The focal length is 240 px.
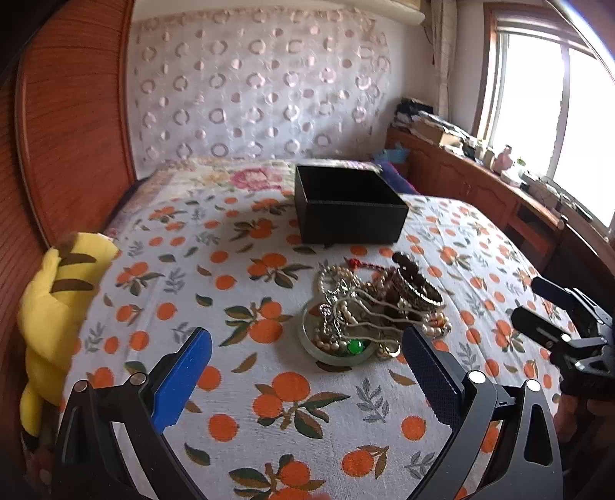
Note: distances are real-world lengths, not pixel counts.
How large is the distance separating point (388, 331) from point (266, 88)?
2085 millimetres

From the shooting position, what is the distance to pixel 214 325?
187 millimetres

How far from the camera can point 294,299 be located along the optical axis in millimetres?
217

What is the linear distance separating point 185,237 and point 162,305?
11.1 centimetres

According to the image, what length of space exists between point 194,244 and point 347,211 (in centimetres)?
18.6

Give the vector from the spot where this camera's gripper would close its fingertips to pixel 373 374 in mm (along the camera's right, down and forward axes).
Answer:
(52, 54, 35)

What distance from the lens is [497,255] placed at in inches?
12.13

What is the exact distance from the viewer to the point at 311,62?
1472 mm

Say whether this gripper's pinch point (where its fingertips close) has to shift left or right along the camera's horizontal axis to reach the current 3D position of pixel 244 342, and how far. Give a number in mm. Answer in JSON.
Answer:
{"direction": "left", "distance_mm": 50}

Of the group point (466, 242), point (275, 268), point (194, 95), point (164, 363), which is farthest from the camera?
point (194, 95)

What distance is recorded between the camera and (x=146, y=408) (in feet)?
0.159

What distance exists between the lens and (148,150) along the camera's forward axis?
5.310 feet

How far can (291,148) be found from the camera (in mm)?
1982

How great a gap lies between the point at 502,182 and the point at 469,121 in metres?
0.892

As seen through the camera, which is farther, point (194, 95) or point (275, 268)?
point (194, 95)

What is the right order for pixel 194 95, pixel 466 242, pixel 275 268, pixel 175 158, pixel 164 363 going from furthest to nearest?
pixel 175 158 → pixel 194 95 → pixel 466 242 → pixel 275 268 → pixel 164 363

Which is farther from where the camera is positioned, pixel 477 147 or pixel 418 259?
pixel 477 147

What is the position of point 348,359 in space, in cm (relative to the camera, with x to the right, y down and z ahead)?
(3.2, 7.6, 17.3)

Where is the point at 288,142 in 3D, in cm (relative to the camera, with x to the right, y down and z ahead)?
(-16.8, -107.2, 194.3)

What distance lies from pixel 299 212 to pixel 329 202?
0.206 feet

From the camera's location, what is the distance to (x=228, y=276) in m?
0.232

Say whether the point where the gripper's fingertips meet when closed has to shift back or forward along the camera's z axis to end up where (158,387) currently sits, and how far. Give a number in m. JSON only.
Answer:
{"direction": "back", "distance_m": 0.071}

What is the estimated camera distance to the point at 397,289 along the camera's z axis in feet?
0.674

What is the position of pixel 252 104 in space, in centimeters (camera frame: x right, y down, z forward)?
(-46.1, -132.5, 163.7)

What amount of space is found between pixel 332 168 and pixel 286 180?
2.710ft

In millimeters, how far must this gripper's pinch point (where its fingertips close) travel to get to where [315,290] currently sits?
99

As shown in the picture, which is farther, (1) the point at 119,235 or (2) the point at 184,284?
(1) the point at 119,235
